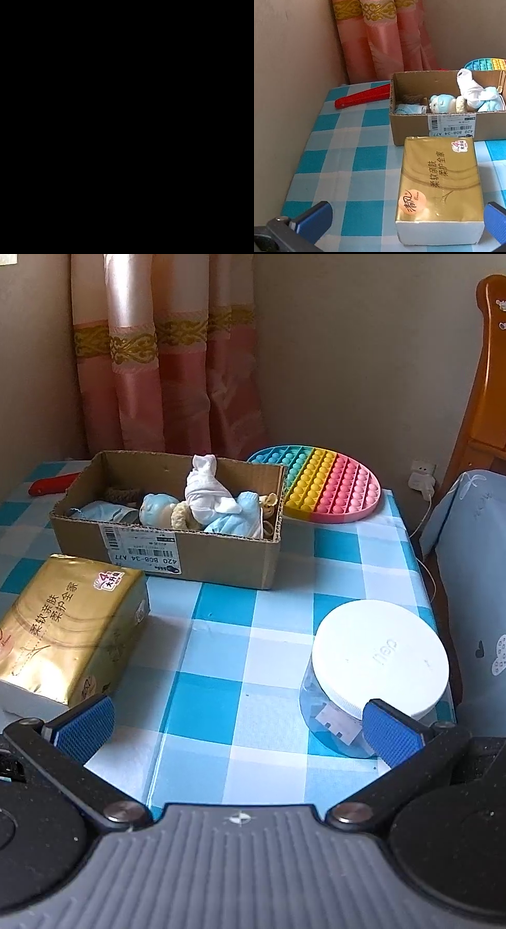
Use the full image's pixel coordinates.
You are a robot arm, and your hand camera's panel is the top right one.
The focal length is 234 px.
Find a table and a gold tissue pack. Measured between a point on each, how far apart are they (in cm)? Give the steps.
Table: pixel (335, 138), depth: about 42.7 cm
Gold tissue pack: pixel (438, 188), depth: about 25.0 cm
Offset in the image plane: about 18.0 cm
Depth offset = 42.7 - 25.0 = 17.7 cm
Straight-line distance = sqrt(offset in the image plane^2 + depth offset^2) = sqrt(18.0^2 + 17.7^2) = 25.2 cm
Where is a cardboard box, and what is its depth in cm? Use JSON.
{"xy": [458, 125], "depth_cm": 35.8}
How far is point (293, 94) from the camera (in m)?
0.38
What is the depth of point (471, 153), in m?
0.28
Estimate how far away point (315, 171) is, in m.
0.37
